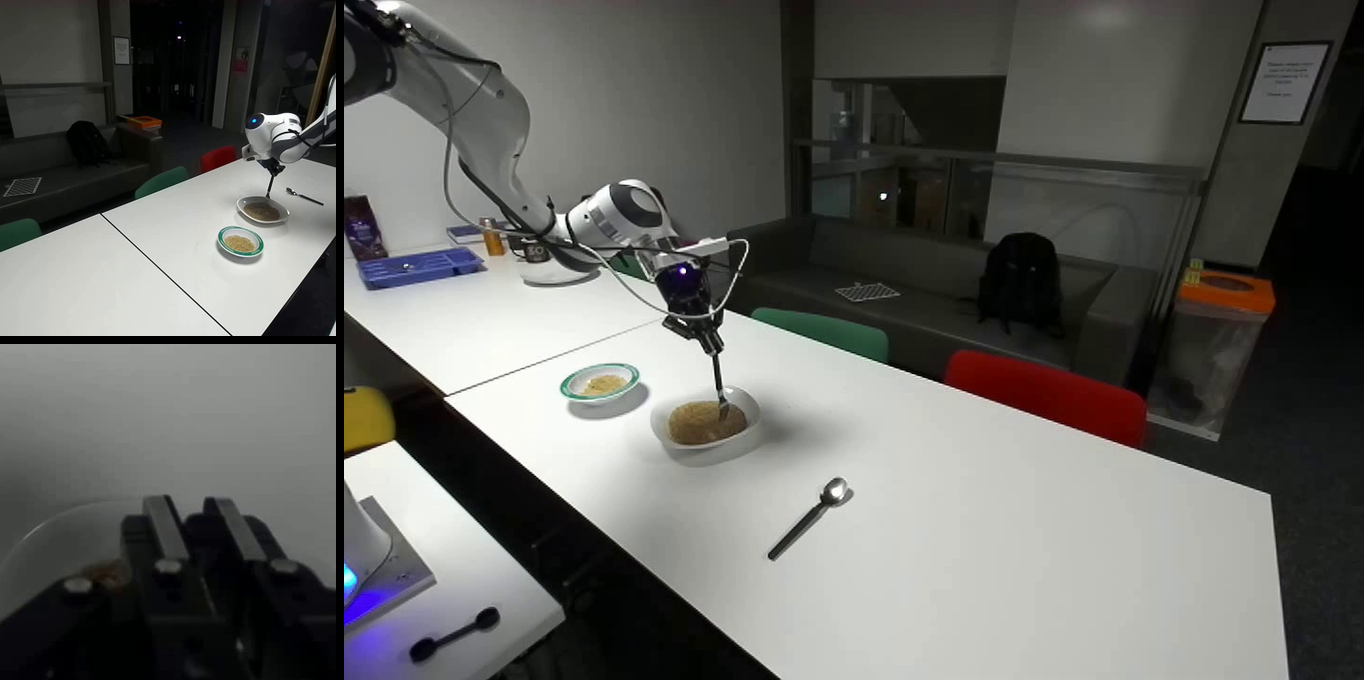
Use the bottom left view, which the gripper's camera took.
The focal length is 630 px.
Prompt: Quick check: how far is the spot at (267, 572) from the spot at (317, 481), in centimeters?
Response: Roughly 27.2 centimeters in a straight line.

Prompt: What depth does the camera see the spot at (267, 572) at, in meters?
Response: 0.131 meters, roughly.

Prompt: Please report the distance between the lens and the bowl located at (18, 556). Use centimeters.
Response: 36.1 centimeters or so.

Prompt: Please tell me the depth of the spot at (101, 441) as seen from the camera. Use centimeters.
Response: Maybe 38.7 centimeters.

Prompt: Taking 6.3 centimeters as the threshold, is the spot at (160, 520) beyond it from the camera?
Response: Yes.

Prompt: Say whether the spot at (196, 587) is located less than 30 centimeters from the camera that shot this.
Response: Yes.

